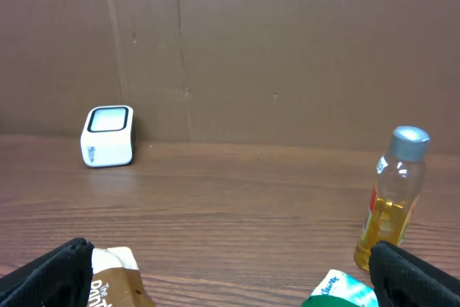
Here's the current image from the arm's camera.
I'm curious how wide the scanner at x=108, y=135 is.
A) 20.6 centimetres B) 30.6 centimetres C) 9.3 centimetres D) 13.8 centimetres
C)
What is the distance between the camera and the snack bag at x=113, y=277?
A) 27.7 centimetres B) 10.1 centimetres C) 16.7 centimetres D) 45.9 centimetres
A)
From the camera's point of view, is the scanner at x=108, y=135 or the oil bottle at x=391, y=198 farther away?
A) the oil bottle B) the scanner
B)
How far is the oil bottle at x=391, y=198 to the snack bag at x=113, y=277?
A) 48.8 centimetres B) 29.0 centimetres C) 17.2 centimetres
B)
